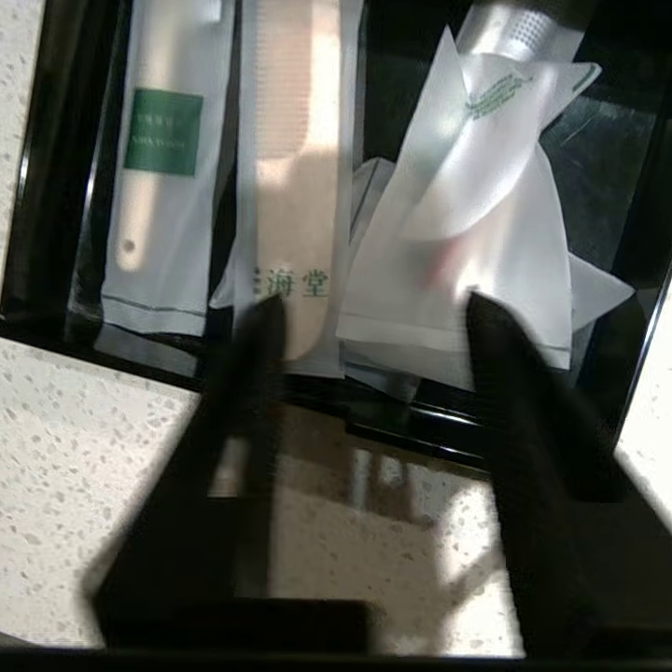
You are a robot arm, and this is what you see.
From the camera's view, relative to the tray at (48,187), the pale comb at (293,187) is on the right.
To place the green label at (162,133) at the pale comb at (293,187), the robot would have to move it horizontally to the right in the image.
